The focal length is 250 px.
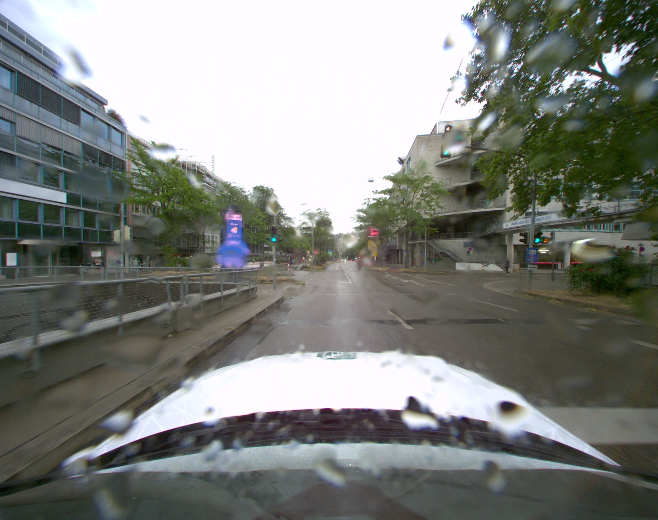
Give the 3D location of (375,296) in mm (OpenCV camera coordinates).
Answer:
(1822, 1647, 10742)

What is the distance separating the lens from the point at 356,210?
4468cm

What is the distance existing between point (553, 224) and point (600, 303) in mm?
19215

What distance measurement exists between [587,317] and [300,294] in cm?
964

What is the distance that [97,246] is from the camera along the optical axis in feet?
81.6

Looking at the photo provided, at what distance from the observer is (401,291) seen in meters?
12.6

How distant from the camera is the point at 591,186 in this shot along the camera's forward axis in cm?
1332

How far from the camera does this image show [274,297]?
943 cm

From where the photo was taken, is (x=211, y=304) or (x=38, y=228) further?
(x=38, y=228)

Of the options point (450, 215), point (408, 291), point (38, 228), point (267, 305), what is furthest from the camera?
point (450, 215)

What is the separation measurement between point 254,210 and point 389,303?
51007 millimetres

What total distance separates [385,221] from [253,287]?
100ft

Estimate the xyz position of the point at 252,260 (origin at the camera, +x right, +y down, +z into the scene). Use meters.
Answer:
(-17.80, 0.36, 53.94)

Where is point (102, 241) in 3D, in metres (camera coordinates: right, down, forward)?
(-23.62, -1.76, 25.20)

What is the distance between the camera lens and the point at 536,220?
24053 millimetres

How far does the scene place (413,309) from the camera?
25.6 feet

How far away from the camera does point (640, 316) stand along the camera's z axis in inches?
259

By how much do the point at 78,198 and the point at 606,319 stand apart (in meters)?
34.9

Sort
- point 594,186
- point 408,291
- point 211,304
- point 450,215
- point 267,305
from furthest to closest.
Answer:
point 450,215 → point 594,186 → point 408,291 → point 267,305 → point 211,304

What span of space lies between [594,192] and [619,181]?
2.15m

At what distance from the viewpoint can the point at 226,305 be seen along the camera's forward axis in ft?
23.2

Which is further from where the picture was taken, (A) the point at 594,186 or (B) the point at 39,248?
(B) the point at 39,248
